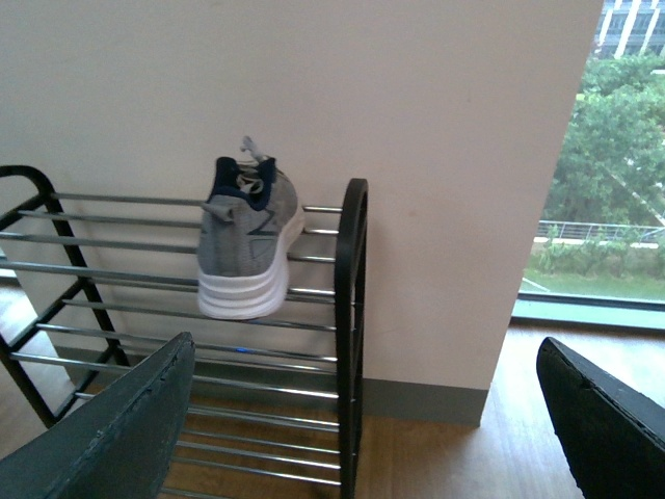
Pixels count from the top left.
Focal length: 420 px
Distance of the surface at x=57, y=467 from the lens?
1: 59 millimeters
2: 39 millimeters
1
What's the distance from my viewpoint to the surface at x=74, y=432?
1: 42 millimeters
2: 66 millimeters
3: 26 millimeters
4: 17 millimeters
2
Estimate how far from the lens the surface at x=322, y=129 is.
1: 183 millimeters
2: 376 millimeters
3: 263 millimeters
4: 538 millimeters
4
I'd like the distance from the camera to the surface at x=481, y=198.
1: 568 millimeters
2: 351 millimeters
1
distance camera the surface at x=351, y=72
1: 246 millimeters
2: 498 millimeters
3: 122 millimeters
2
distance camera the surface at x=401, y=440
1: 1355 millimeters
2: 847 millimeters
3: 2170 millimeters
2
How far does the camera sit from the surface at x=533, y=333?
1: 3338 millimeters
2: 1129 millimeters
3: 5738 millimeters
4: 1942 millimeters
2
